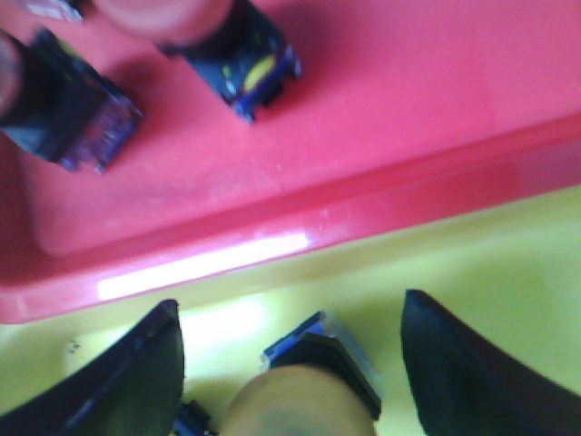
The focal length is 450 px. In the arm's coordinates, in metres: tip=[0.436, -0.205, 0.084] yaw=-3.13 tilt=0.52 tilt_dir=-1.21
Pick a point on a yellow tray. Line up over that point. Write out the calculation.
Yellow tray: pixel (503, 265)
Spot straight below the gripper: (328, 306)
Offset right in the image ≈ 0.065 m
Offset up in the image ≈ 0.015 m
Image right, in the arm's axes = (cos(yaw), sin(yaw)) = (cos(-3.13), sin(-3.13)) = (-1.000, -0.012)
Image up, in the arm's axes = (-sin(yaw), cos(yaw)) = (0.012, -1.000)
Move = offset right × image right + offset up × image up = 0.065 × (-1.000, -0.012) + 0.015 × (0.012, -1.000) = (-0.065, -0.016) m
Target = tip + move = (0.436, -0.205) + (-0.065, -0.016) = (0.371, -0.221) m
Length of the move = √((-0.065)² + (-0.016)²) = 0.067 m
Already lined up (within 0.02 m)? 0.067 ≥ 0.02, so no
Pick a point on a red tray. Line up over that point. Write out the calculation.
Red tray: pixel (430, 109)
Spot straight below the gripper: (328, 306)
Offset right in the image ≈ 0.042 m
Offset up in the image ≈ 0.075 m
Image right, in the arm's axes = (cos(yaw), sin(yaw)) = (cos(-3.13), sin(-3.13)) = (-1.000, -0.012)
Image up, in the arm's axes = (-sin(yaw), cos(yaw)) = (0.012, -1.000)
Move = offset right × image right + offset up × image up = 0.042 × (-1.000, -0.012) + 0.075 × (0.012, -1.000) = (-0.041, -0.076) m
Target = tip + move = (0.436, -0.205) + (-0.041, -0.076) = (0.395, -0.281) m
Length of the move = √((-0.041)² + (-0.076)²) = 0.086 m
Already lined up (within 0.02 m)? 0.086 ≥ 0.02, so no
